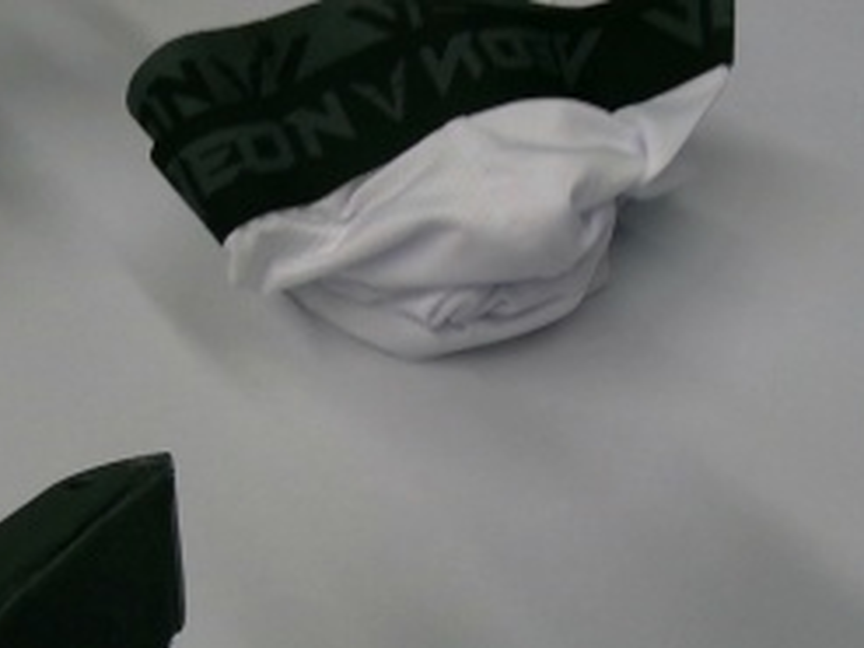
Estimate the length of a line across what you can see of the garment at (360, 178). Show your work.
Actual span ≈ 14.0 cm
Edges: (166, 178), (659, 178)
Span in pixels = 659 − 166 = 493 px
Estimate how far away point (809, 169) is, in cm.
28.2
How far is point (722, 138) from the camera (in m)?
0.296
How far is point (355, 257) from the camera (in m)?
0.208
